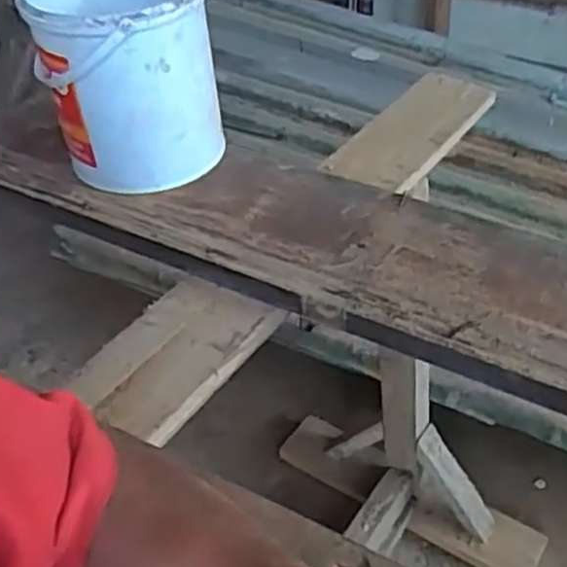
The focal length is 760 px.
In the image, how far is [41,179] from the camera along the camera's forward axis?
884mm

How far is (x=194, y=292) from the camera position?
76.8cm

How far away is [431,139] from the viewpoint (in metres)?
0.95

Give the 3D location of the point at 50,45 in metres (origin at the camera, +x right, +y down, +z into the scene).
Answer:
(-0.218, -0.222, 0.755)

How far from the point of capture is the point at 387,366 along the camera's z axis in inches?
51.99

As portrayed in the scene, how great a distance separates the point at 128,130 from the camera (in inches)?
31.83

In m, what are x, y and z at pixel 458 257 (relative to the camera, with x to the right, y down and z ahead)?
(0.168, -0.025, 0.726)

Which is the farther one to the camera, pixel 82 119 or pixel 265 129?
pixel 265 129

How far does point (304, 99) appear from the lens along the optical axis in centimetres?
193.2

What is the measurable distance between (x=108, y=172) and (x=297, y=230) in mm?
221

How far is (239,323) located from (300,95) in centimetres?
131.3

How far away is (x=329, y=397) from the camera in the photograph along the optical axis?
5.598 feet

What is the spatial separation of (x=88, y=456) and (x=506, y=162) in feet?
5.30

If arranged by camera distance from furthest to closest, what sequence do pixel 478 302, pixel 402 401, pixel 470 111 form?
1. pixel 402 401
2. pixel 470 111
3. pixel 478 302

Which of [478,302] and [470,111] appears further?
[470,111]

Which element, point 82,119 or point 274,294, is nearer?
point 274,294

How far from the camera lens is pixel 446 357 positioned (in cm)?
65.6

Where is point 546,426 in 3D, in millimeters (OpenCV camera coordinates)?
(479, 261, 1349)

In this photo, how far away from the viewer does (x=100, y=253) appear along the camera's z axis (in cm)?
175.6

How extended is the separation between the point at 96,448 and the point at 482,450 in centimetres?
138.0

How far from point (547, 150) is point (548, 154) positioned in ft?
0.08

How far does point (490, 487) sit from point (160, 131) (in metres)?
1.15

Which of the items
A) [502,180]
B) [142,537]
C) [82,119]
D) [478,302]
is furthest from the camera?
[502,180]
